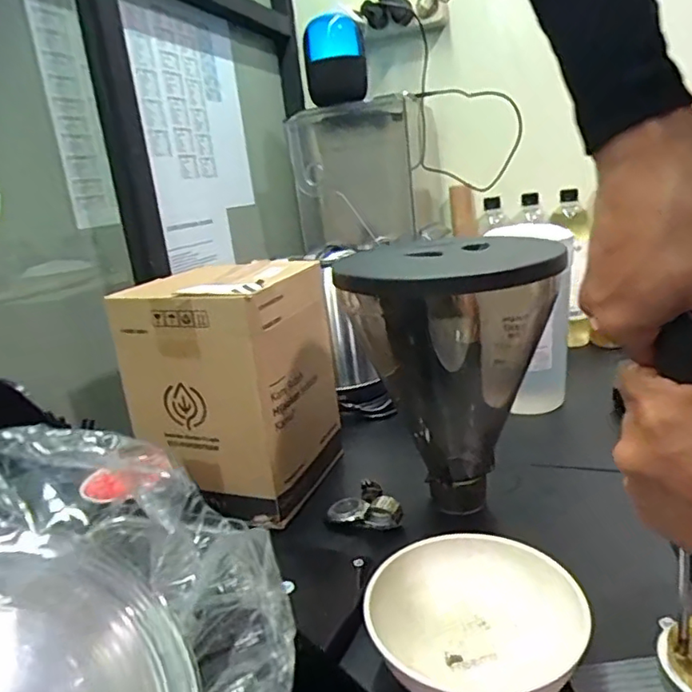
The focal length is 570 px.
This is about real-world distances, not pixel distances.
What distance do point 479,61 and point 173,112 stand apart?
0.578 m

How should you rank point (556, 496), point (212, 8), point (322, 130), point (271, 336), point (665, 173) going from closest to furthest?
point (665, 173) → point (271, 336) → point (556, 496) → point (212, 8) → point (322, 130)

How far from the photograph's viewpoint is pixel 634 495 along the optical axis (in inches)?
11.78

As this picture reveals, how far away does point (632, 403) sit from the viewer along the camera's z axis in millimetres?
296

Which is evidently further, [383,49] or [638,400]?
[383,49]

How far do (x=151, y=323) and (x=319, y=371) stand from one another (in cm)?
18.9

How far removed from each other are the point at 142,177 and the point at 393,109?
426 mm

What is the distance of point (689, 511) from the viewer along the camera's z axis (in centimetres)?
27.5

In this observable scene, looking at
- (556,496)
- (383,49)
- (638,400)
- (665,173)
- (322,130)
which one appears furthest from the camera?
(383,49)

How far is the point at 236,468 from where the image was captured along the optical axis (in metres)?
0.569

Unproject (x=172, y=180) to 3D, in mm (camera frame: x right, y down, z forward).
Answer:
(-240, -228, 786)

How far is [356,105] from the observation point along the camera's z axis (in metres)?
0.923

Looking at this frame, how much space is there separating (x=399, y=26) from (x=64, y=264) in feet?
2.362

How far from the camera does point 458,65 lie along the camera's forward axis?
103.5 centimetres

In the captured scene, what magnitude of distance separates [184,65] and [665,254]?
74.4 centimetres

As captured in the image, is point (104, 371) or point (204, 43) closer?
point (104, 371)

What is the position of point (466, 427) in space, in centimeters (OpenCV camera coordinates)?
(13.5, 9.1, 63.9)

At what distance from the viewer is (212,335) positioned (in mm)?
524

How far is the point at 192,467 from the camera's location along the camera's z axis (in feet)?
1.902

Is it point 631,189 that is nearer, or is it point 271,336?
point 631,189

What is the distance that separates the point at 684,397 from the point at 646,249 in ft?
0.255

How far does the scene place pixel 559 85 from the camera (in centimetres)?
105.3

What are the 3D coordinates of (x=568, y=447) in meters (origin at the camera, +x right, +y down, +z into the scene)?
(0.384, 0.175, 0.982)
